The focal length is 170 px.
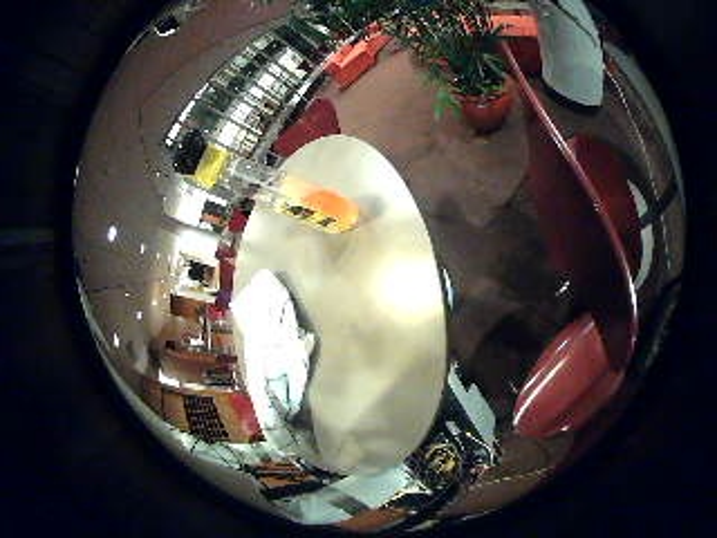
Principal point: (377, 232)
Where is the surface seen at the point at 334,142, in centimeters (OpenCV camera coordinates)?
(-10.4, -18.2, 34.7)

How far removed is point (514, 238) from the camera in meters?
0.717

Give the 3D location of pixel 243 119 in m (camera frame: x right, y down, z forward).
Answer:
(-3.873, -2.908, 3.327)

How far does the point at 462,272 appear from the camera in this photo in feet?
2.671

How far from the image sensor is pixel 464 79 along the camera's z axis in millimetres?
606

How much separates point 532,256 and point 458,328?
0.516 metres

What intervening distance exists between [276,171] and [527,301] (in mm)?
1003

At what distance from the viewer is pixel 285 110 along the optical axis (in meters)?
3.947

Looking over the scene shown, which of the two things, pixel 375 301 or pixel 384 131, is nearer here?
pixel 375 301

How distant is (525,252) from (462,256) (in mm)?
330

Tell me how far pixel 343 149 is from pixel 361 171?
97 millimetres

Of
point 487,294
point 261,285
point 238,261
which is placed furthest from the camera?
point 487,294

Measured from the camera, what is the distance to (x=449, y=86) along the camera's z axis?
0.712 metres

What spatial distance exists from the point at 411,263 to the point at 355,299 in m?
0.084

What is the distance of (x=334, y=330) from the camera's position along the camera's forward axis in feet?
0.640

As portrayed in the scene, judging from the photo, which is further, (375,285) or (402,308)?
(375,285)

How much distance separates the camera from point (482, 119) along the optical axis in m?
0.789

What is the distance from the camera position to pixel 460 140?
1055mm

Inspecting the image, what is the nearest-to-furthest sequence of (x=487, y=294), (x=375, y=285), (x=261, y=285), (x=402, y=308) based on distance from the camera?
(x=402, y=308) < (x=375, y=285) < (x=261, y=285) < (x=487, y=294)

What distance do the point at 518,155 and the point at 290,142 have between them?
1311 millimetres

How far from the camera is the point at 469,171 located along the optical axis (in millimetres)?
959

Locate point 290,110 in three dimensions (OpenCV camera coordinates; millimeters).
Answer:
(-2733, -3374, 4041)
